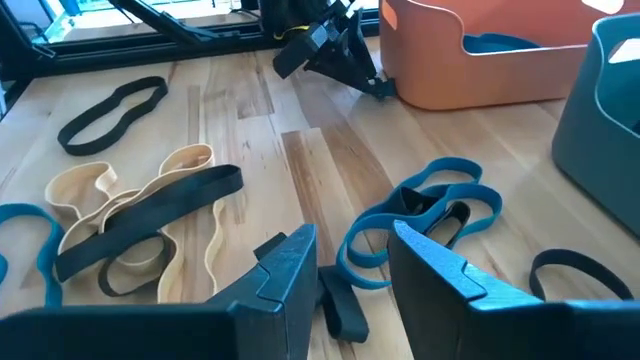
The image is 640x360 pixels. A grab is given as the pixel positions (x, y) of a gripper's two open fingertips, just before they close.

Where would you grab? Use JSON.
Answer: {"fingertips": [[54, 159], [84, 140]]}

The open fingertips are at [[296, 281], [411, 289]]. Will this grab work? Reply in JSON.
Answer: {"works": true}

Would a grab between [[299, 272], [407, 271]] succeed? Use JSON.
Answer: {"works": true}

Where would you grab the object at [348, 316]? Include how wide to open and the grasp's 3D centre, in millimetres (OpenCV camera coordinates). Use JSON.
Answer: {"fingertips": [[309, 278], [398, 283]], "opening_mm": 62, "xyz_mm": [19, 71, 227]}

